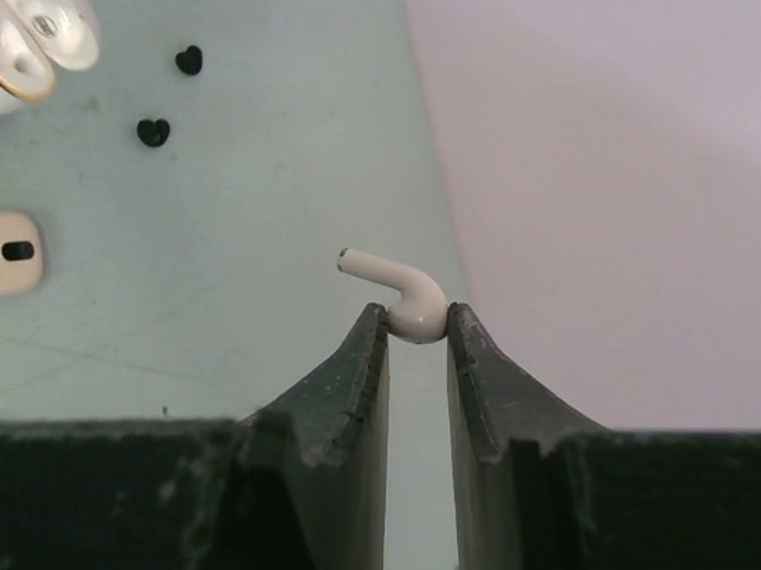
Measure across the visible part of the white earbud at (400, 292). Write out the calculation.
Real size ≈ 2.7 cm
Edge pixels: (369, 254), (439, 338)
Size in the image = √((439 − 369)² + (338 − 254)²) = 109 px
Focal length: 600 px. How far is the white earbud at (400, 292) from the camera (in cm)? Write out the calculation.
Distance = focal length × real size / size in the image = 600 × 2.7 / 109 = 14.9 cm
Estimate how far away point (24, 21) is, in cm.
19.1
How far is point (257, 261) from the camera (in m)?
0.55
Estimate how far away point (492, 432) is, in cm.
7.0
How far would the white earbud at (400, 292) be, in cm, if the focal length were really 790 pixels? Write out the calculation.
Distance = focal length × real size / size in the image = 790 × 2.7 / 109 = 19.6 cm
